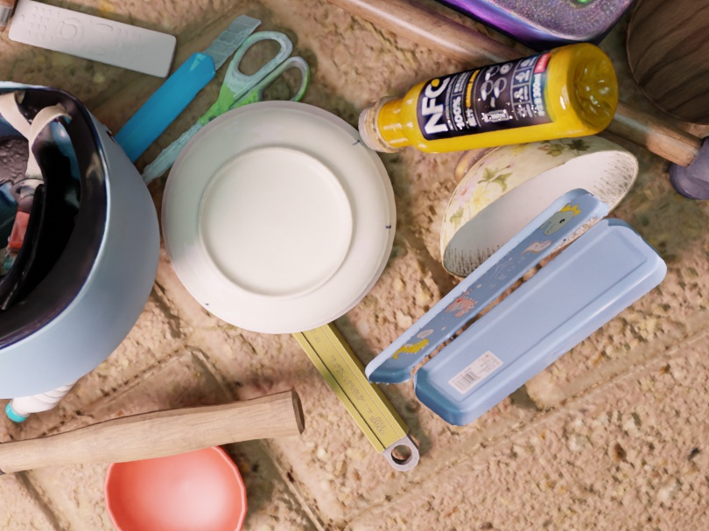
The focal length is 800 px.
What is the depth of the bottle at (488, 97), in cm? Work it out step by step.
Endpoints: (359, 122), (617, 84)
Real span ≈ 17.2 cm
Span in pixels = √((617 - 359)² + (122 - 84)²) = 261 px
Depth = focal length × real span / span in pixels = 800 × 17.2 / 261 = 52.7 cm
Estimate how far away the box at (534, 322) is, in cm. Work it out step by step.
Endpoints: (421, 401), (627, 225)
Real span ≈ 19.9 cm
Span in pixels = √((627 - 421)² + (401 - 225)²) = 271 px
Depth = focal length × real span / span in pixels = 800 × 19.9 / 271 = 58.7 cm
